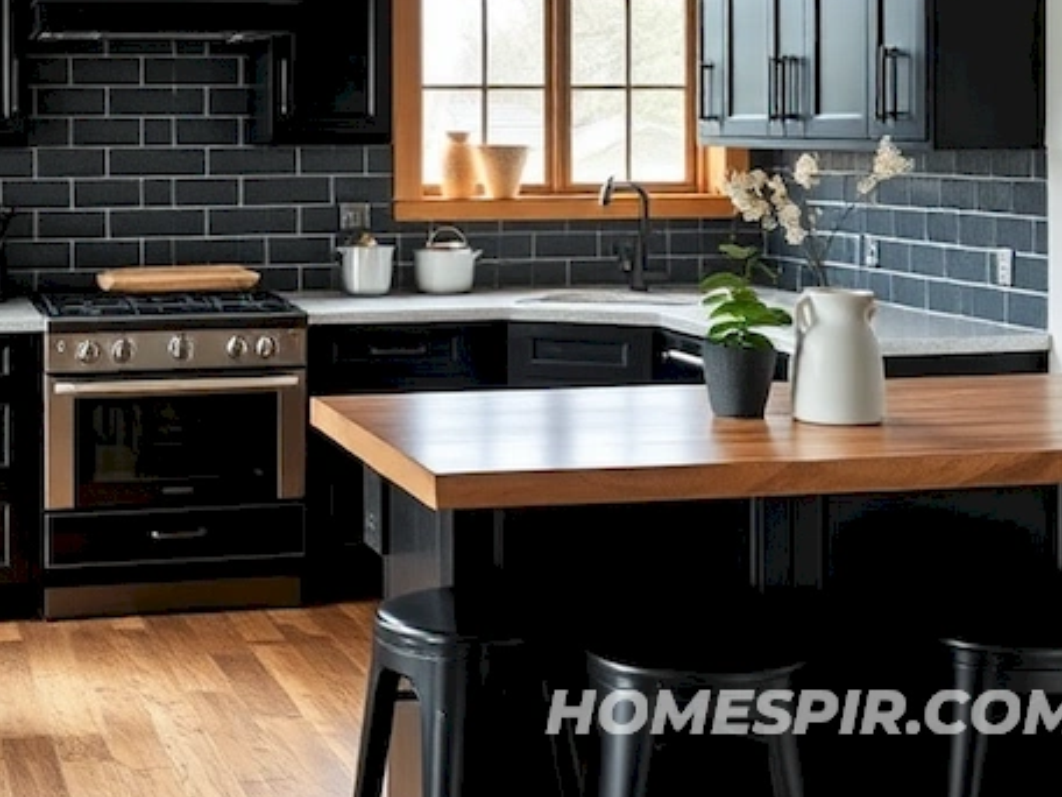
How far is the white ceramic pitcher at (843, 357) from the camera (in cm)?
371.3
